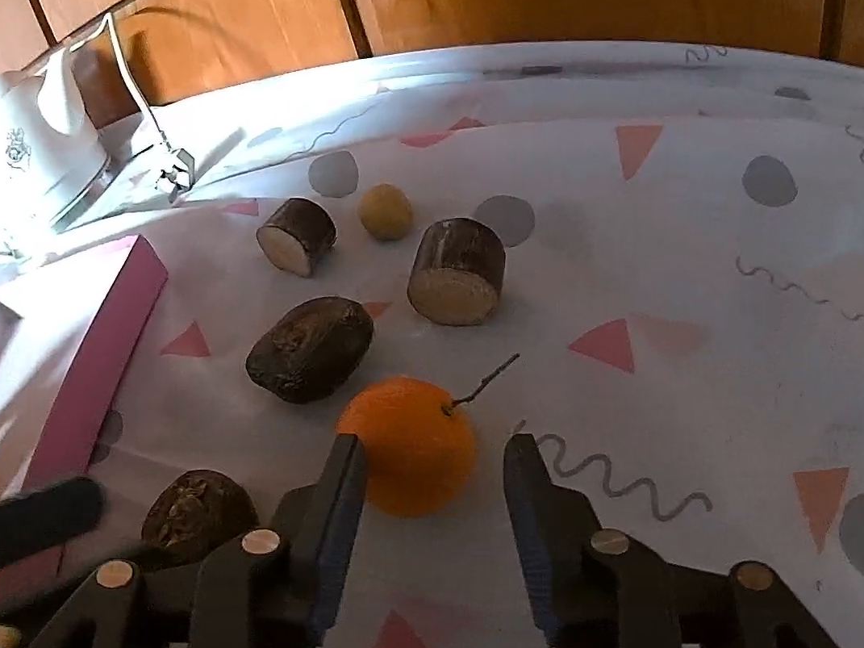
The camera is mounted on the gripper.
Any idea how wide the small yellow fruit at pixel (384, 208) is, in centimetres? The small yellow fruit at pixel (384, 208): about 2.4 cm.
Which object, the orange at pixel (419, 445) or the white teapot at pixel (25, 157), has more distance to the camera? I'd go with the white teapot.
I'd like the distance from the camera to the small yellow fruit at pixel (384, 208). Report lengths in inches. Close to 9.2 in.
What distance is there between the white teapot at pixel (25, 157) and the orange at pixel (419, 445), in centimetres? 44.3 cm
